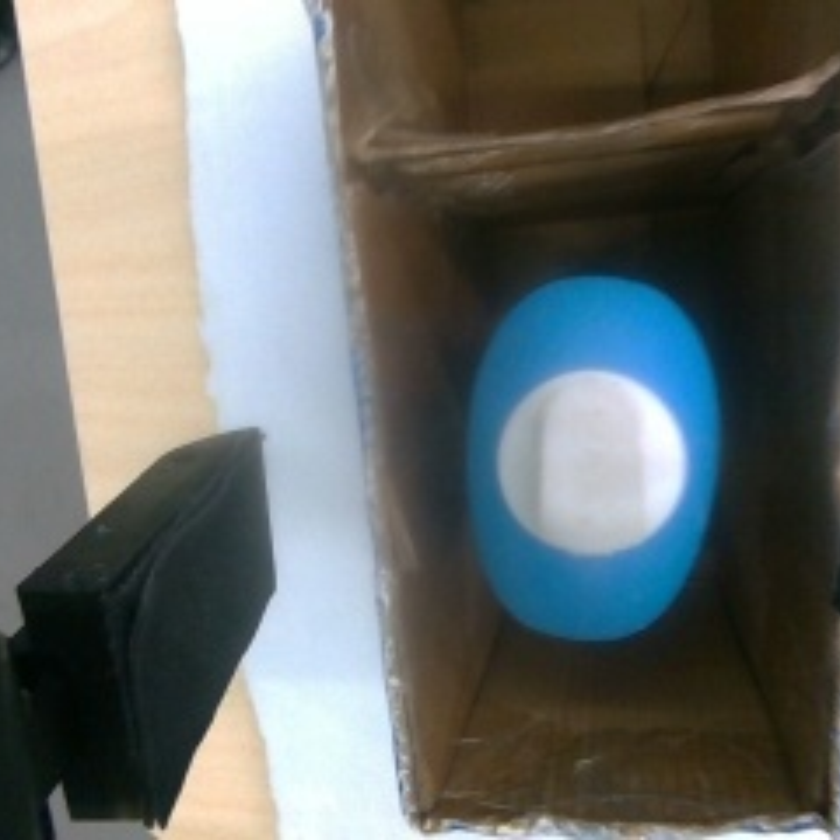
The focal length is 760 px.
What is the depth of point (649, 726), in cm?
21.5
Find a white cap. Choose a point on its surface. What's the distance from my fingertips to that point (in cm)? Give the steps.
Where the fingertips would meet: pixel (541, 471), depth ≈ 11.4 cm
White cap: pixel (593, 460), depth ≈ 14.1 cm
Ahead = object depth − fingertip depth = 14.1 − 11.4 = 2.7 cm
Right of the fingertips ≈ 1.2 cm
Down from the fingertips ≈ 0.0 cm
Straight-line distance = √(ahead² + right² + down²) = √(2.7² + 1.2² + 0.0²) = 3.0 cm
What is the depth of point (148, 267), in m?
0.36
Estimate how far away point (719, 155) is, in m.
0.19
